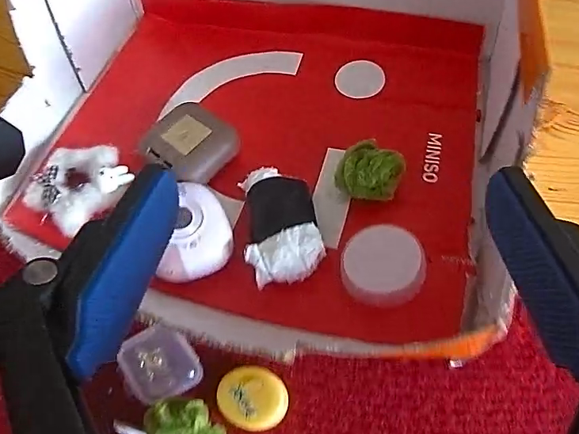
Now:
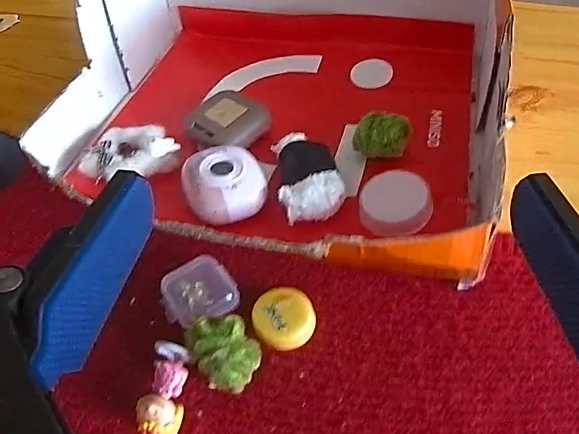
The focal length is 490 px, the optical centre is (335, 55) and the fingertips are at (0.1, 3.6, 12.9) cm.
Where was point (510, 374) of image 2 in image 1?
out of view
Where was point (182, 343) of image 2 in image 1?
[141, 427]
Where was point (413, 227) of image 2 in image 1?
[402, 299]
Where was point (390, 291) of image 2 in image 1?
[372, 368]
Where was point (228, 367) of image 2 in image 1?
out of view
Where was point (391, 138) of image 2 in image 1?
[381, 180]
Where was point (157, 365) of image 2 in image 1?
out of view
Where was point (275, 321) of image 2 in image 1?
[242, 405]
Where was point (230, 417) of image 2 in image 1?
out of view
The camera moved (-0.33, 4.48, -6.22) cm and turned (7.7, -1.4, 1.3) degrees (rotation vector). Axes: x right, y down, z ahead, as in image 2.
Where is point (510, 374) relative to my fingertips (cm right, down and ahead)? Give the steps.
Same point in image 1: out of view, so can't triangulate
Estimated depth ≈ 18.9 cm
Right of the camera ≈ 8.5 cm
Down from the camera ≈ 15.4 cm
Offset = (right, down, depth) − fingertips = (8.5, 15.4, 18.9) − (0.1, 3.6, 12.9) = (8.4, 11.8, 6.0) cm
Between the fingers? no
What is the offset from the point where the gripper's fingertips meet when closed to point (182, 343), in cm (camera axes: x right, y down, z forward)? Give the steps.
Same point in image 1: (141, 427)
Lens distortion: too large to triangulate
Estimated depth ≈ 20.4 cm
Right of the camera ≈ -7.6 cm
Down from the camera ≈ 14.3 cm
Offset = (right, down, depth) − fingertips = (-7.6, 14.3, 20.4) − (0.1, 3.6, 12.9) = (-7.7, 10.7, 7.5) cm
Between the fingers? no
